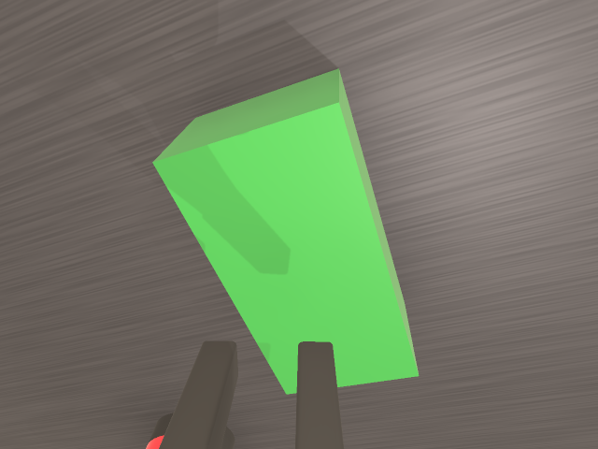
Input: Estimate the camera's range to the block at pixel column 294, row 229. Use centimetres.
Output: It's about 12.4 centimetres away.
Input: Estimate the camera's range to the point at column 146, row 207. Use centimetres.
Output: It's about 17.3 centimetres away.
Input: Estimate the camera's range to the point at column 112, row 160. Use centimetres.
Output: It's about 16.2 centimetres away.
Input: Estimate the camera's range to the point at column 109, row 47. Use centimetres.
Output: It's about 13.8 centimetres away.
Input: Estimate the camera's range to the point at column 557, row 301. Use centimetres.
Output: It's about 18.2 centimetres away.
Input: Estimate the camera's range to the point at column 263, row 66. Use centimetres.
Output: It's about 13.7 centimetres away.
